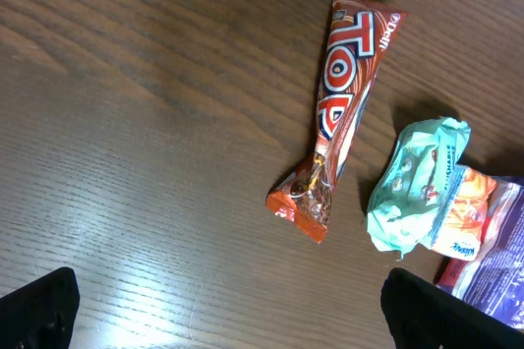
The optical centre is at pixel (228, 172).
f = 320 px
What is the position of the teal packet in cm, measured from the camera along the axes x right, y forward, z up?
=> [13.7, 24.2, -1.8]
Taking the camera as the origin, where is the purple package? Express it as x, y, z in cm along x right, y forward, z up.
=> [22.6, 26.9, -9.3]
